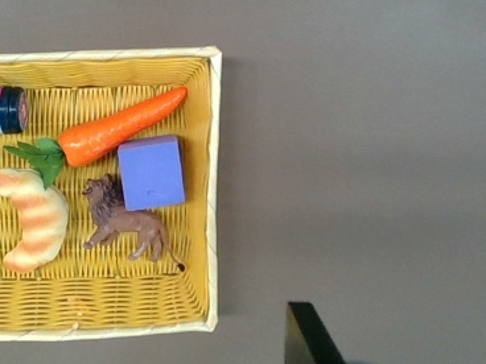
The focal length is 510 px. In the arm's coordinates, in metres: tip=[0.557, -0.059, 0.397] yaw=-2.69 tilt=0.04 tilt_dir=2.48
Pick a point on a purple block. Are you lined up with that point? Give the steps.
Purple block: at (149, 161)
Where the gripper would land: (154, 128)
Gap right in the image: about -0.005 m
Gap up in the image: about -0.024 m
Image right, in the arm's axes = (cos(yaw), sin(yaw)) = (cos(-2.69), sin(-2.69)) = (-0.900, -0.436)
Image up, in the arm's axes = (-sin(yaw), cos(yaw)) = (0.436, -0.900)
Move = gap right * image right + gap up * image up = -0.005 * (-0.900, -0.436) + (-0.024) * (0.436, -0.900) = (-0.006, 0.024) m
Goal = tip + move = (0.557, -0.059) + (-0.006, 0.024) = (0.551, -0.035) m
Length of the move = sqrt((-0.006)^2 + 0.024^2) = 0.025 m
Lined up (within 0.02 m)? 0.025 >= 0.02, so no
